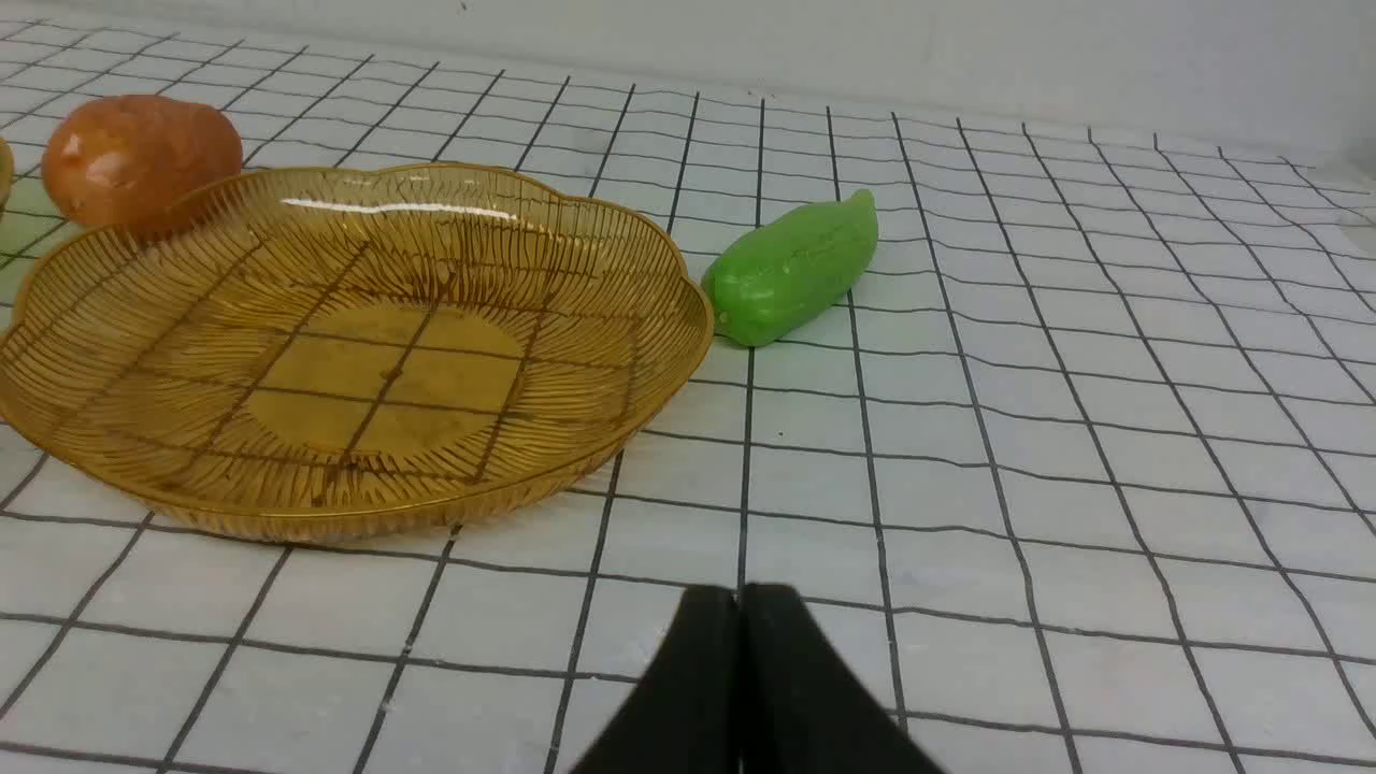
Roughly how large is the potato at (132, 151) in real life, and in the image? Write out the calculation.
Real size ≈ 8.4 cm
Edge pixels: (47, 192), (218, 111)
Size in pixels = sqrt((218 - 47)^2 + (192 - 111)^2) = 189 px
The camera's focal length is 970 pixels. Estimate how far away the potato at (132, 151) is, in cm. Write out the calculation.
Distance from the camera = focal length * real size / size in pixels = 970 * 8.4 / 189 = 43.1 cm
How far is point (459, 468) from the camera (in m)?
0.350
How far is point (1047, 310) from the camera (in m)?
0.497
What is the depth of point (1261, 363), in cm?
47.1
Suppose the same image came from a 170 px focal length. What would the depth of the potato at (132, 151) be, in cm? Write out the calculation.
Distance from the camera = focal length * real size / size in pixels = 170 * 8.4 / 189 = 7.6 cm
